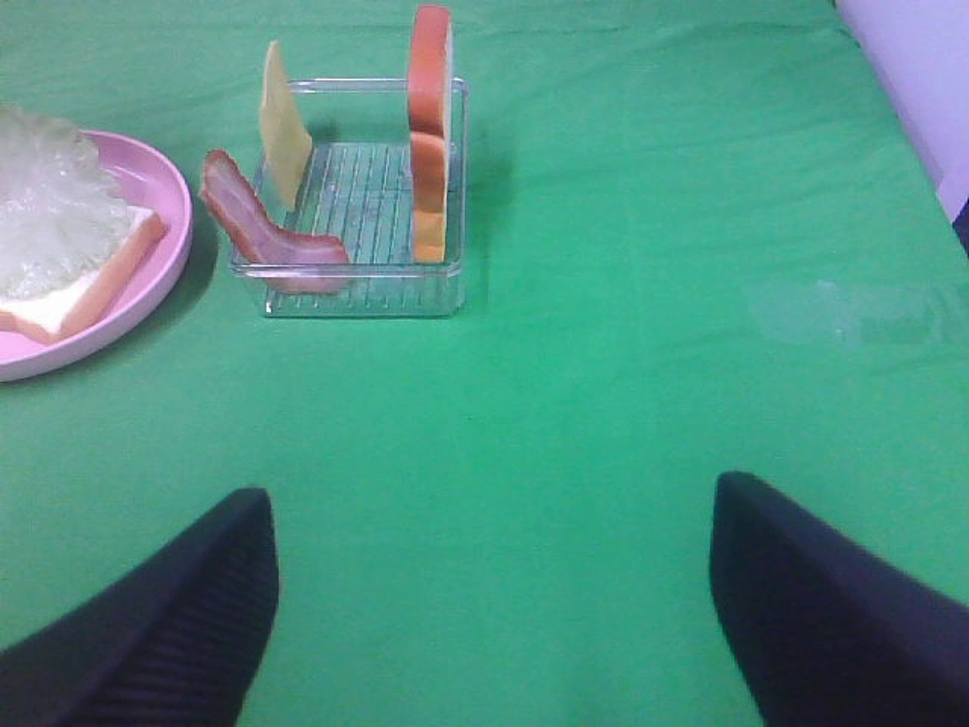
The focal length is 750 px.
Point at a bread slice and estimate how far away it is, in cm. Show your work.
Position in the image: (58, 314)
Edges: (16, 331), (163, 230)
Size in the image = √((163 - 16)² + (331 - 230)²) = 178 px
Real size ≈ 10.6 cm
Depth = focal length × real size / size in the image = 750 × 10.6 / 178 = 44.7 cm
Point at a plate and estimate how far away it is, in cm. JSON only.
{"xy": [149, 180], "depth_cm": 52.2}
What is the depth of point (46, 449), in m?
0.406
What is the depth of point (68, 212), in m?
0.483
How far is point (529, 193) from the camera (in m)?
0.537
